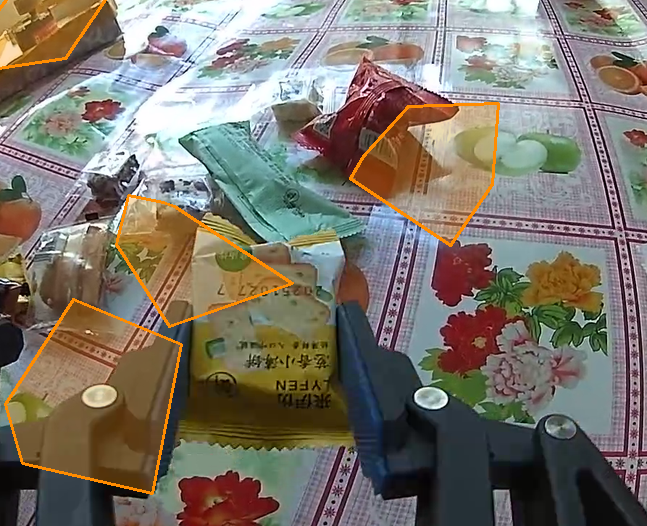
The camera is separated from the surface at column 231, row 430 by 4.1 in.
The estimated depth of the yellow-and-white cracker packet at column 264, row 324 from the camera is 4.5 in.
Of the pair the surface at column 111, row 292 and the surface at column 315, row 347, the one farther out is the surface at column 111, row 292.
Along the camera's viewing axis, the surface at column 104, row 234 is 9.3 in out.
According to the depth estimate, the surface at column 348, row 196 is 10.1 in from the camera.
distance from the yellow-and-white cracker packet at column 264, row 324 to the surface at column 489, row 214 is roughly 6.5 in
